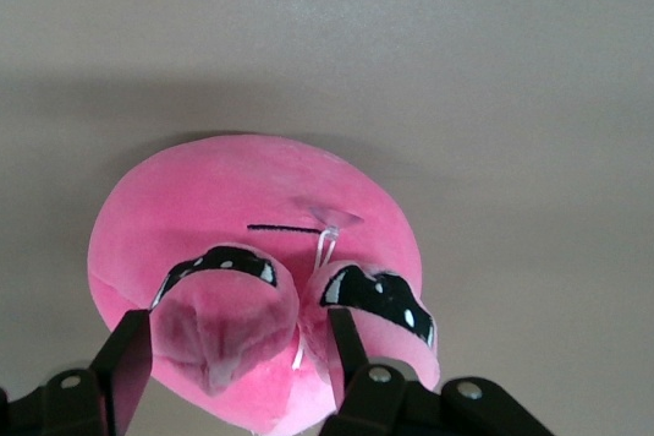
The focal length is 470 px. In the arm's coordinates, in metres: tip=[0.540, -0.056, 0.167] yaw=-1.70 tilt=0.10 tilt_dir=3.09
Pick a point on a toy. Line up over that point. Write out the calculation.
Toy: at (237, 235)
Going straight down, the gripper lands at: (238, 329)
Error right in the picture ≈ -0.002 m
Error up in the picture ≈ 0.015 m
Picture right, in the arm's axes = (cos(yaw), sin(yaw)) = (cos(-1.70), sin(-1.70)) = (-0.129, -0.992)
Picture up, in the arm's axes = (-sin(yaw), cos(yaw)) = (0.992, -0.129)
Move = error right × picture right + error up × picture up = -0.002 × (-0.129, -0.992) + 0.015 × (0.992, -0.129) = (0.015, 0.000) m
Goal = tip + move = (0.540, -0.056) + (0.015, 0.000) = (0.555, -0.056) m
Length of the move = √(0.015² + 0.000²) = 0.015 m
Lined up already (within 0.02 m)? 0.015 < 0.02, so yes
